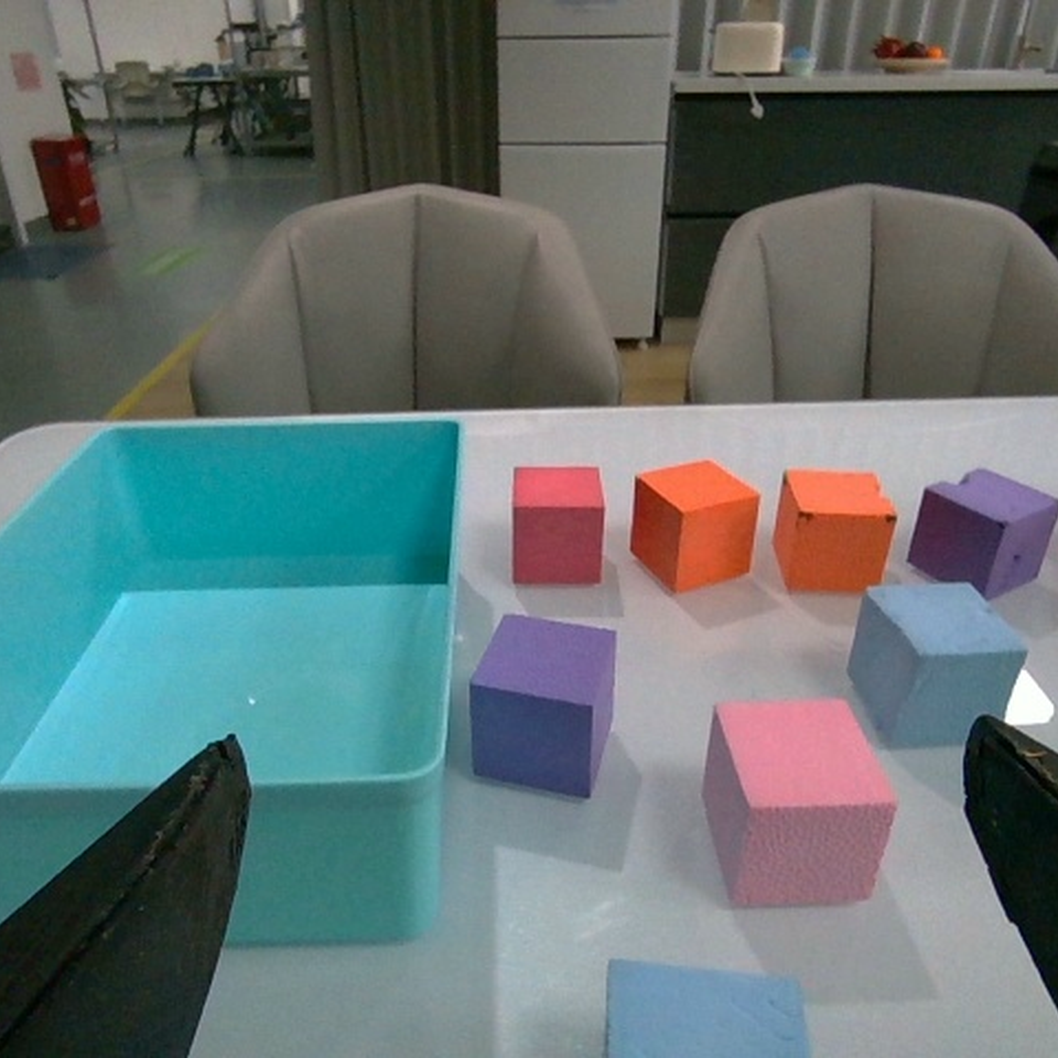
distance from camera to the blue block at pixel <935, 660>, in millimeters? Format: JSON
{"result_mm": 418}

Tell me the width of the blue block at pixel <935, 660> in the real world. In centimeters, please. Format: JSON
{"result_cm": 8.7}

